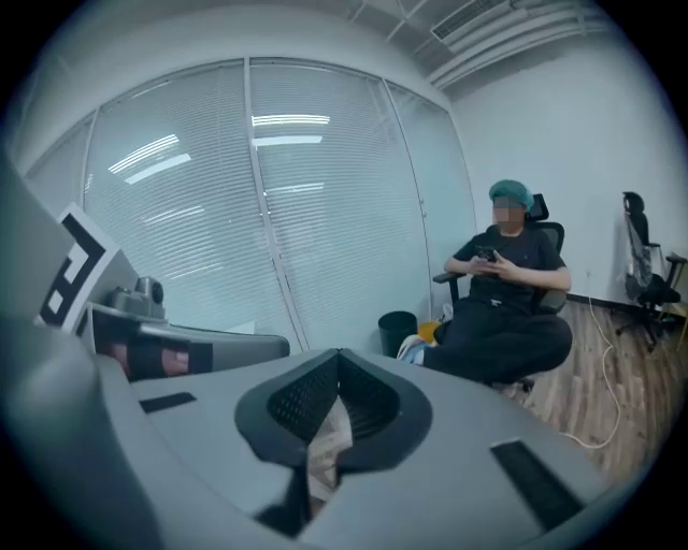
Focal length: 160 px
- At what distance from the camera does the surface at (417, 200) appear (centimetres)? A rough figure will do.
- around 108 centimetres
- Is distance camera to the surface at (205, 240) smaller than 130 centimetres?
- yep
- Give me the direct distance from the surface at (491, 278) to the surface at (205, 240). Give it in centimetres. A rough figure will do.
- around 133 centimetres
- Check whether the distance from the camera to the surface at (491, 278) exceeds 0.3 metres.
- yep
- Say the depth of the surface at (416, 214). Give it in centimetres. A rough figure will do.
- around 109 centimetres
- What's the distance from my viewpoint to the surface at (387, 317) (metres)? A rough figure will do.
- around 0.92 metres
